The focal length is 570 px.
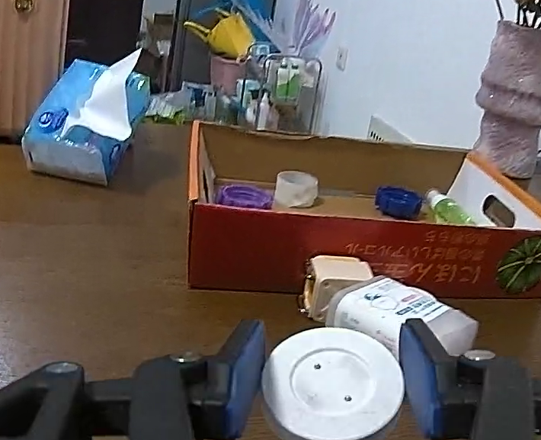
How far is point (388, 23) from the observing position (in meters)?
1.765

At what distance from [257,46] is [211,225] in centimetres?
236.1

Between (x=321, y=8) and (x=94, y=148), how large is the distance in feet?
6.818

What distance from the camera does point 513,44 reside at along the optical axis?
0.772 meters

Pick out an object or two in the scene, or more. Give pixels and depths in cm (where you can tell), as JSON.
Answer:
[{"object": "tissue pack", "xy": [78, 132], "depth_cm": 55.1}, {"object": "beige plug", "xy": [333, 274], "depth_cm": 40.2}, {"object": "white bottle", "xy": [398, 309]}, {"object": "white round lid", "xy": [333, 395], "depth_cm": 14.0}]

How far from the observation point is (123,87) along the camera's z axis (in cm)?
56.5

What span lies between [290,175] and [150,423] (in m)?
0.552

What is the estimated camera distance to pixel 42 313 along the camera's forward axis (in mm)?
373

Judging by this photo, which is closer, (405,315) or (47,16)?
(405,315)

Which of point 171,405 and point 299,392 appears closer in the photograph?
point 171,405

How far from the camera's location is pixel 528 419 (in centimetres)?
7.6

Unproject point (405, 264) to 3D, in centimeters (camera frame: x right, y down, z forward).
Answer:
(10.7, 3.5, 44.3)

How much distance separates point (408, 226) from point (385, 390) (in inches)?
11.78

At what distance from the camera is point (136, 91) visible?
0.620 m

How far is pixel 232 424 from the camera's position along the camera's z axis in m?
0.100

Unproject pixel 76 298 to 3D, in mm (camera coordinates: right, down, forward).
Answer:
(-142, 57, 396)

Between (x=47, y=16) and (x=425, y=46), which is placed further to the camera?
(x=425, y=46)

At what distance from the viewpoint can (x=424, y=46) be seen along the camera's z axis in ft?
5.081
